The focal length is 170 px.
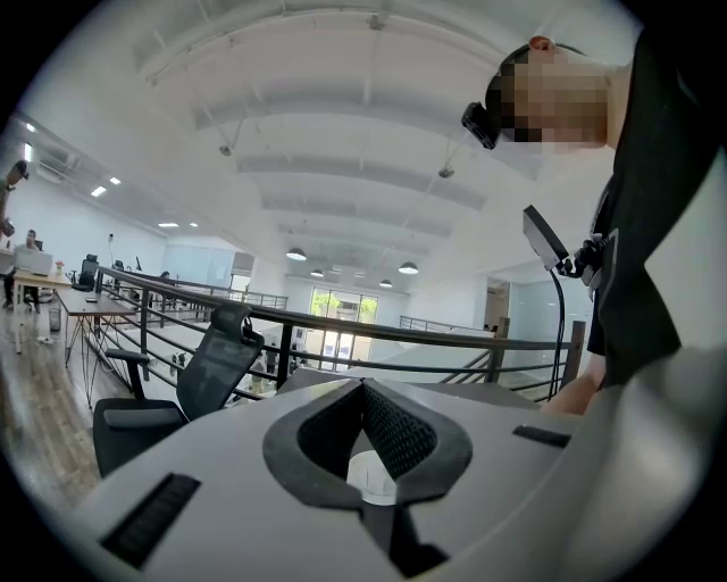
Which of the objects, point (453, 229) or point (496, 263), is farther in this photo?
point (453, 229)

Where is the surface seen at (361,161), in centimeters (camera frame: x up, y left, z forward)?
(261.5, 4.7, 293.0)

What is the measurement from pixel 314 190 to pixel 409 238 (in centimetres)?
331.2

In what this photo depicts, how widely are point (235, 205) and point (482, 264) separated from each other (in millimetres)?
6169

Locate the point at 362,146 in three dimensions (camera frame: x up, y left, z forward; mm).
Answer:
(2685, 22, 2566)

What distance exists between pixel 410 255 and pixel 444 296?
6.782ft

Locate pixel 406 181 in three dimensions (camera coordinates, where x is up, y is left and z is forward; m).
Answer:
(2.391, -0.892, 3.230)

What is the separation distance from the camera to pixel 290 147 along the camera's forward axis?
2653mm

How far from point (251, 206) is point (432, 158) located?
4740 millimetres

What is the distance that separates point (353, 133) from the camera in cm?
230.1

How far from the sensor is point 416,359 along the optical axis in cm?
257.5

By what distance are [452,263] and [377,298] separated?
3994 millimetres

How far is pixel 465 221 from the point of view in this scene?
4.105 meters

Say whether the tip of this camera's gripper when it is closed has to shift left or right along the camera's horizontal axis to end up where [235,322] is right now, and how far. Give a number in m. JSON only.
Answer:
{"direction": "left", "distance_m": 0.587}

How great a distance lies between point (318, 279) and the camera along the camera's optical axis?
25.277ft

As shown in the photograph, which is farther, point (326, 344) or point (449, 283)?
point (326, 344)

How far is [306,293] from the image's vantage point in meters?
7.564

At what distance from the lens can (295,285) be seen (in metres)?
7.499

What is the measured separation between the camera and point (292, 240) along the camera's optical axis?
656.6 cm

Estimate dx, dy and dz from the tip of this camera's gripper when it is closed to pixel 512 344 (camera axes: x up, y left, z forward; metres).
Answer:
(-0.323, -1.074, 0.885)

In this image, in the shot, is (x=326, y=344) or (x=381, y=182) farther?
(x=326, y=344)

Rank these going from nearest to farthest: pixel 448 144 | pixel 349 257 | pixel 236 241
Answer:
pixel 448 144, pixel 236 241, pixel 349 257

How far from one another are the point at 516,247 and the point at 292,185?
17.177 ft

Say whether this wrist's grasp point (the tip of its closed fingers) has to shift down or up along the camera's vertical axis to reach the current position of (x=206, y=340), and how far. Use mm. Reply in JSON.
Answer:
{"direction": "down", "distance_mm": 206}

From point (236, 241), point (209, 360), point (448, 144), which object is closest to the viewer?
point (209, 360)

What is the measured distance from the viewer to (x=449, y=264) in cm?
473.9

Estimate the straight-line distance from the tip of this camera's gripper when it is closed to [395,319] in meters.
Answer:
8.015
